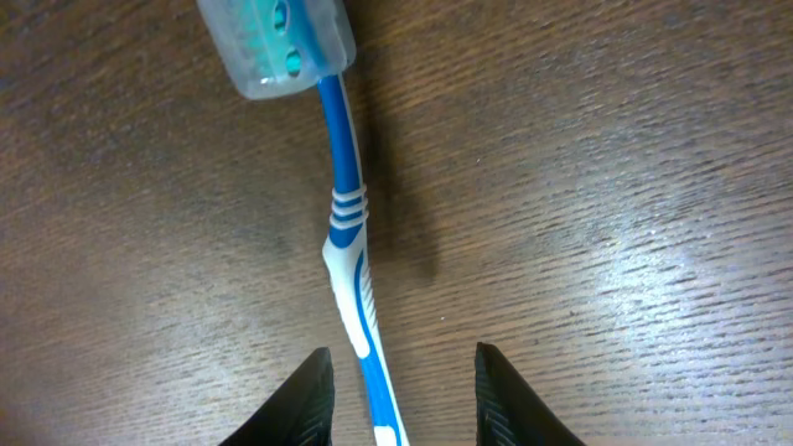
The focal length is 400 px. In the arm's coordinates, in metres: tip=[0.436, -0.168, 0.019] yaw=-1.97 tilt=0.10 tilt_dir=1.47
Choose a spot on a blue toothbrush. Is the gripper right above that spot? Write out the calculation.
Blue toothbrush: at (285, 42)
Going straight down, the gripper lands at: (401, 300)
Offset right in the picture ~ -0.022 m
Offset up in the picture ~ 0.070 m
Picture right, in the arm's axes = (cos(yaw), sin(yaw)) = (cos(-1.97), sin(-1.97)) = (-0.389, -0.921)
Picture up, in the arm's axes = (-sin(yaw), cos(yaw)) = (0.921, -0.389)
Move = offset right * picture right + offset up * picture up = -0.022 * (-0.389, -0.921) + 0.070 * (0.921, -0.389) = (0.073, -0.007) m
New position = tip + move = (0.436, -0.168) + (0.073, -0.007) = (0.509, -0.175) m
Distance to move = sqrt(0.073**2 + (-0.007)**2) = 0.073 m
Lined up (within 0.02 m)? 0.073 >= 0.02, so no
